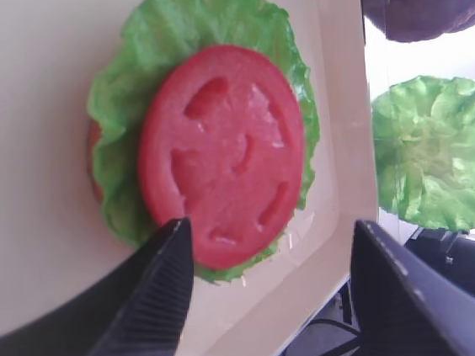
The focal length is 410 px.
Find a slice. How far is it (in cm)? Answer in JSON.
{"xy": [221, 149], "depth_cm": 14.7}
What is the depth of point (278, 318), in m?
0.21
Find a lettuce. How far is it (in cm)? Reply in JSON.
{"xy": [456, 164], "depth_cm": 28.9}
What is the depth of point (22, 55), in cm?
12.5
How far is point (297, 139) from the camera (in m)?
0.18
